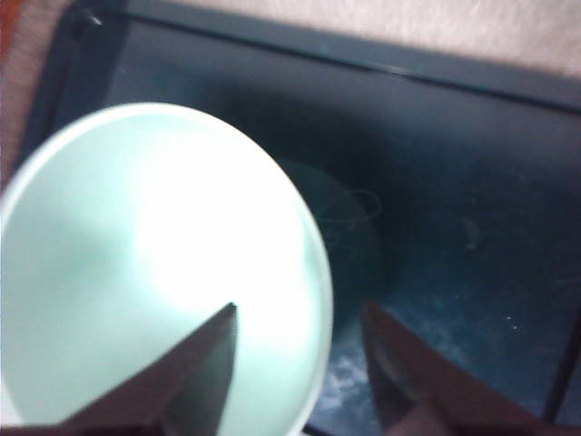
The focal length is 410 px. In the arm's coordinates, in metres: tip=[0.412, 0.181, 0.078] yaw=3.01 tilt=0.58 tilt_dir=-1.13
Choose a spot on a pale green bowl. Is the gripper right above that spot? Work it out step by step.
Pale green bowl: at (150, 217)
Going straight down, the gripper lands at: (305, 313)
Error right in the image ≈ -0.073 m
Error up in the image ≈ 0.033 m
Image right, in the arm's axes = (cos(yaw), sin(yaw)) = (cos(3.01), sin(3.01)) = (-0.991, 0.131)
Image up, in the arm's axes = (-sin(yaw), cos(yaw)) = (-0.131, -0.991)
Move = error right × image right + error up × image up = -0.073 × (-0.991, 0.131) + 0.033 × (-0.131, -0.991) = (0.068, -0.042) m
Goal = tip + move = (0.412, 0.181) + (0.068, -0.042) = (0.480, 0.139) m
Distance to move = √(0.068² + (-0.042)²) = 0.080 m
Lined up (within 0.02 m)? 0.080 ≥ 0.02, so no
